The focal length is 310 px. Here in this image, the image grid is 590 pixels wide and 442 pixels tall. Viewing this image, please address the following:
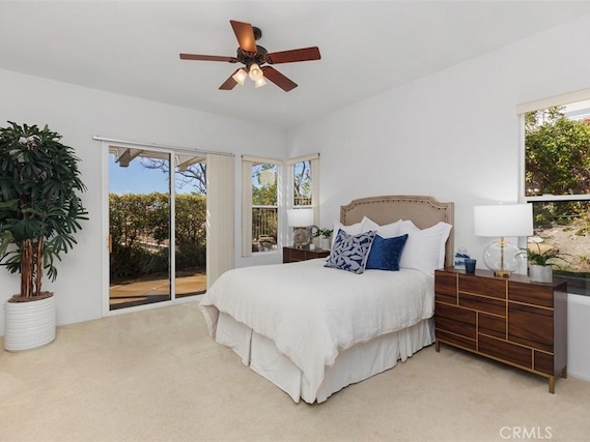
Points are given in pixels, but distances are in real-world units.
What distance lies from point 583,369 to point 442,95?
2.72 metres

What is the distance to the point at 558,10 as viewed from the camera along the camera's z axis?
240 centimetres

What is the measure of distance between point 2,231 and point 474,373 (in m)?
4.25

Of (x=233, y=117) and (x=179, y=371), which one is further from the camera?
(x=233, y=117)

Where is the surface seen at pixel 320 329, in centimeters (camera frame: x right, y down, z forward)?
(16, 69, 199)

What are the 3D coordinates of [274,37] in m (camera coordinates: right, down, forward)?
(-0.18, -1.56, 2.65)

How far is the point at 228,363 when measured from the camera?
8.66ft

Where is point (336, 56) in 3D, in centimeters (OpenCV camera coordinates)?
(39, -158, 301)

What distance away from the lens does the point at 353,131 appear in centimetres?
436

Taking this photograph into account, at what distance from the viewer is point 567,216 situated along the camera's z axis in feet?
8.72

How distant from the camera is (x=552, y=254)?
8.99 feet

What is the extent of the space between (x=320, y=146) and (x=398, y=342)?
3.13 metres

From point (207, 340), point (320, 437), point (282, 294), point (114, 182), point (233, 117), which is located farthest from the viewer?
point (233, 117)

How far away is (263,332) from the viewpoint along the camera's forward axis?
2.32 metres

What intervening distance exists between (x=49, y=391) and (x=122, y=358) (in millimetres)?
576

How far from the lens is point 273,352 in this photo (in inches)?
94.4

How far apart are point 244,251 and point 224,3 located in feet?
11.4

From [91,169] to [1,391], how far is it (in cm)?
242

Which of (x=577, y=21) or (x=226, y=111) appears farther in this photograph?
(x=226, y=111)

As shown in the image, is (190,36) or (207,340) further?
(207,340)

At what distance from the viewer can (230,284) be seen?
281 cm

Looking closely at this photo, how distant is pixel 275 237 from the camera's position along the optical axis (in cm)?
547

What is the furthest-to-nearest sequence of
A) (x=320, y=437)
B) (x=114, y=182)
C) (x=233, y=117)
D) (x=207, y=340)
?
1. (x=233, y=117)
2. (x=114, y=182)
3. (x=207, y=340)
4. (x=320, y=437)
